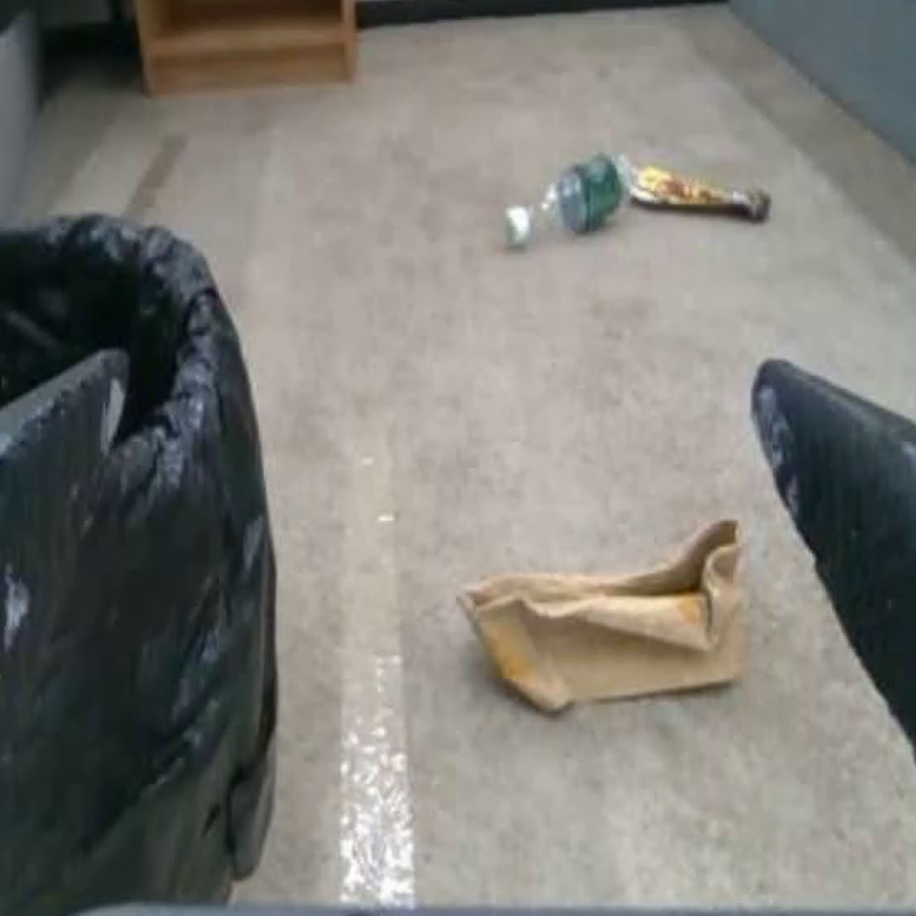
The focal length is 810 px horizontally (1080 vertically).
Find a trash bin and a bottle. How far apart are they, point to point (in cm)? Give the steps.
Trash bin: pixel (106, 760), depth ≈ 25.7 cm
Bottle: pixel (584, 196), depth ≈ 98.2 cm
Offset in the image plane ≈ 42.4 cm
Depth offset = 98.2 − 25.7 = 72.5 cm
Distance = √(offset in the image plane² + depth offset²) = √(42.4² + 72.5²) = 84.0 cm
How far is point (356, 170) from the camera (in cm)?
120.0
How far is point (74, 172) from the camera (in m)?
1.262
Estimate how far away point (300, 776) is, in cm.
49.9
